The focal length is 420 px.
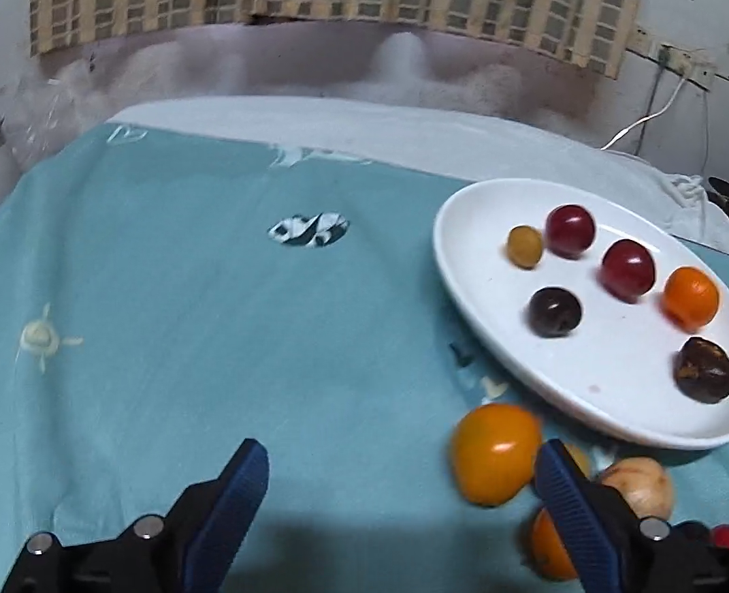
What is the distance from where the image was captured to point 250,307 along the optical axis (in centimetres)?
22.3

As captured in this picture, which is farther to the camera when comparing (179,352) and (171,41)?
(171,41)

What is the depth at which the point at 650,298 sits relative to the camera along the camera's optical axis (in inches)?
10.43

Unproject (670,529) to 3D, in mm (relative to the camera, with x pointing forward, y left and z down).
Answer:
(58, -61, 46)

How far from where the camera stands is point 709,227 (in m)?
0.373

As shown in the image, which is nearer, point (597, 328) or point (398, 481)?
point (398, 481)

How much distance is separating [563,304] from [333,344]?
12.6 cm

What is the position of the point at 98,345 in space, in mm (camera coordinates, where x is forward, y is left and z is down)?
(190, 143, 23)

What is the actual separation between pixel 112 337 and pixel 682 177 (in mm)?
693

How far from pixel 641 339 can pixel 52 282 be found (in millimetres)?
379

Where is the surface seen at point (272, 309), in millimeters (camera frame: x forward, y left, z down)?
(223, 50, 6)

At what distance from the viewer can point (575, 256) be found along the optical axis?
0.293 m

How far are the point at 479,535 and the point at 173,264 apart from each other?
0.737 feet

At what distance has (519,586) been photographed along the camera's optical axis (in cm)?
12.4

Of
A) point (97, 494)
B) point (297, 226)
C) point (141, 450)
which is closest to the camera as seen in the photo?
point (97, 494)

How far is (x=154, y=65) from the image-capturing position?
33.21 inches

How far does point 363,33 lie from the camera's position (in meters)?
0.830

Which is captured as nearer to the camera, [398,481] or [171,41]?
[398,481]

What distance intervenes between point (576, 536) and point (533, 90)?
3.502ft

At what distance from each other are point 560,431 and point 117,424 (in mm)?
209

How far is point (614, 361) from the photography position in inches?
8.40

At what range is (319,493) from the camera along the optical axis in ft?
0.495

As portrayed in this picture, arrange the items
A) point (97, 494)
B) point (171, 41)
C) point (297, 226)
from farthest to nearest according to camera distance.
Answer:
point (171, 41)
point (297, 226)
point (97, 494)
